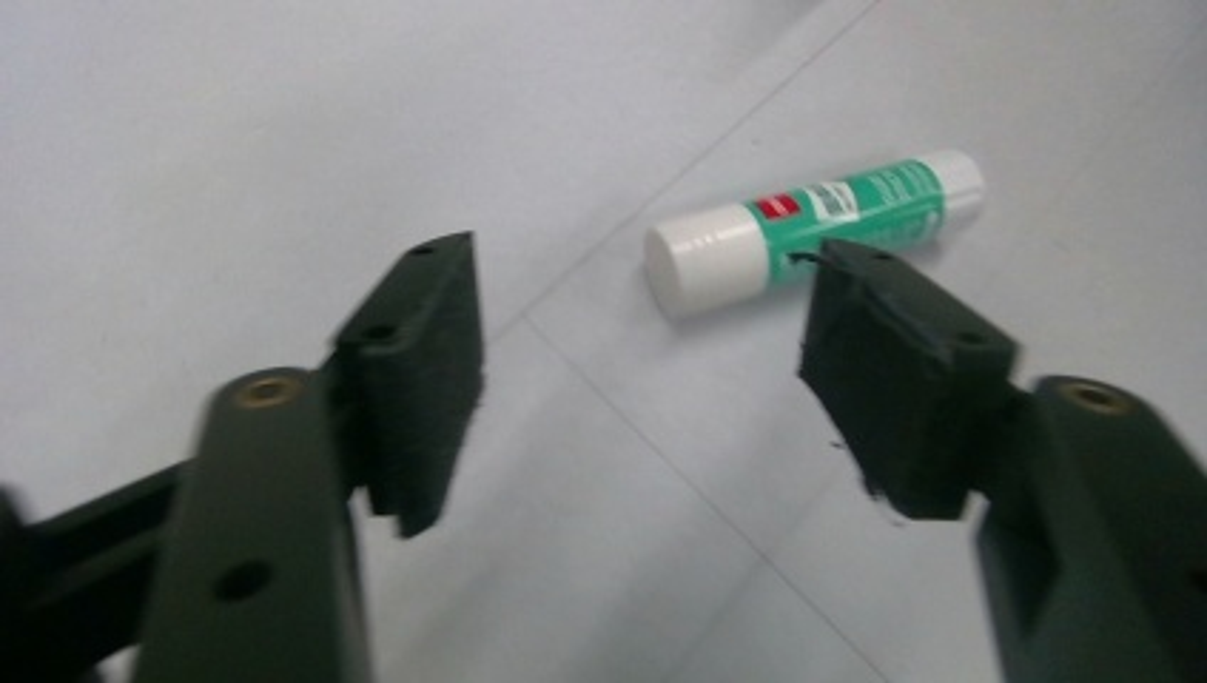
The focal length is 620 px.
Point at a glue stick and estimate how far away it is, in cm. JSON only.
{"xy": [718, 251], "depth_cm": 16.1}
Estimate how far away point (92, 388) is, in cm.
15.3
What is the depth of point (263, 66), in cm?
18.4
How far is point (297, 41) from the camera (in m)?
0.188
